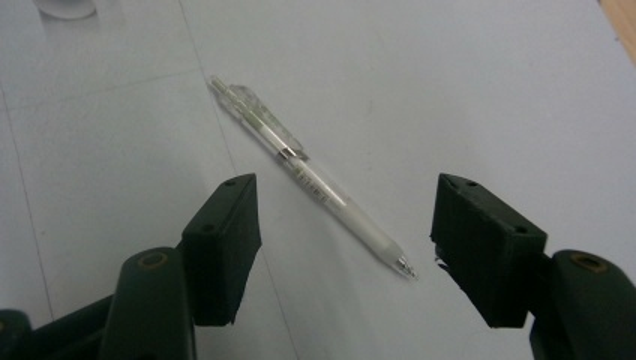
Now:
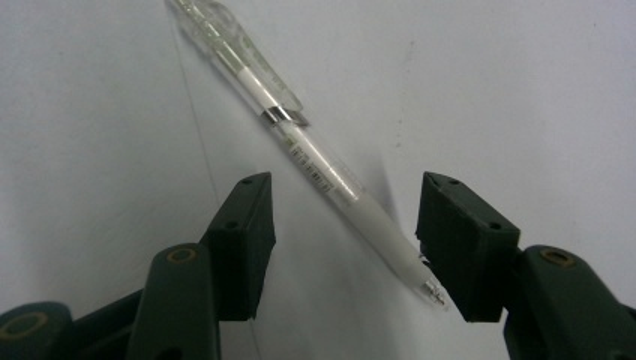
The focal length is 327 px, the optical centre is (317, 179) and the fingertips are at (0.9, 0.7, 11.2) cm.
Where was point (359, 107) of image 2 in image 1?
[340, 145]
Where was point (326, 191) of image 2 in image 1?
[324, 201]
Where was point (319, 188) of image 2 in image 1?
[319, 200]
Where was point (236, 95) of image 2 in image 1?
[259, 143]
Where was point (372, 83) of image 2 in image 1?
[348, 129]
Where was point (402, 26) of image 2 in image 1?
[363, 91]
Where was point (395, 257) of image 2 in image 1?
[376, 244]
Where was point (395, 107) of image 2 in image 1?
[364, 144]
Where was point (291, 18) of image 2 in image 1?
[291, 92]
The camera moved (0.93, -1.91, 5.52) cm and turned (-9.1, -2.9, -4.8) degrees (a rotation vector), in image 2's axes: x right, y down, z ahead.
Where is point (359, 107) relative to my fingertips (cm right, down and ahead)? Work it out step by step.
Same point in image 1: (340, 145)
Lens distortion: small
Corrected for the turn = (340, 145) rotated by (9.1, 2.9, 4.8) degrees = (363, 94)
Disparity in y = 94 − 107 = -13 px
Pixels from centre = 94 − 179 = -85 px
Depth = (focal length × move down − pixels from centre × move ahead) / disparity = (327 × (-1.91) − (-85) × 5.52) / (-13) = (-624.57 − (-469.2)) / (-13) = -155.37 / (-13) = 12.0 cm
Right of the camera = (x − centre x) × depth / focal length = (359 − 317) × 12.0 / 327 = 1.5 cm
Down from the camera = (y − centre y) × depth / focal length = (107 − 179) × 12.0 / 327 = -2.6 cm
Offset = (right, down, depth) − fingertips = (1.5, -2.6, 12.0) − (0.9, 0.7, 11.2) = (0.6, -3.3, 0.8) cm
Is that point where the fingertips would close? no
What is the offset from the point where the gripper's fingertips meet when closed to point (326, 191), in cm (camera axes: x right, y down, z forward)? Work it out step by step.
Same point in image 1: (324, 201)
Lens distortion: small
Corrected for the turn = (324, 201) rotated by (9.1, 2.9, 4.8) degrees = (341, 150)
Disparity in y = 150 − 191 = -41 px
Pixels from centre = 150 − 179 = -29 px
Depth = (focal length × move down − pixels from centre × move ahead) / disparity = (327 × (-1.91) − (-29) × 5.52) / (-41) = (-624.57 − (-160.08)) / (-41) = -464.49 / (-41) = 11.3 cm
Right of the camera = (x − centre x) × depth / focal length = (326 − 317) × 11.3 / 327 = 0.3 cm
Down from the camera = (y − centre y) × depth / focal length = (191 − 179) × 11.3 / 327 = 0.4 cm
Offset = (right, down, depth) − fingertips = (0.3, 0.4, 11.3) − (0.9, 0.7, 11.2) = (-0.6, -0.3, 0.1) cm
Is that point where the fingertips would close? yes
